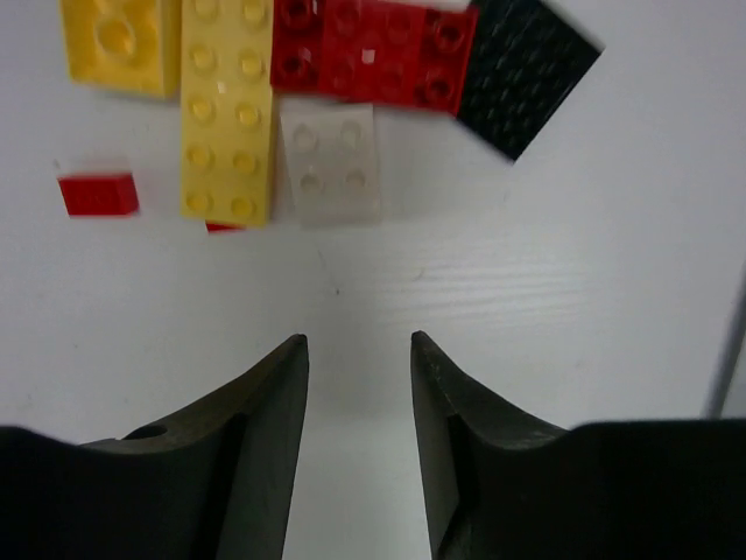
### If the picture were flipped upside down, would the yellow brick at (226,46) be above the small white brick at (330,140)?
no

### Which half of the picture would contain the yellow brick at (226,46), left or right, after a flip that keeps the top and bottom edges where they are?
right

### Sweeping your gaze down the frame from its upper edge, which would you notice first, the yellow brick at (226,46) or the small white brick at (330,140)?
the yellow brick

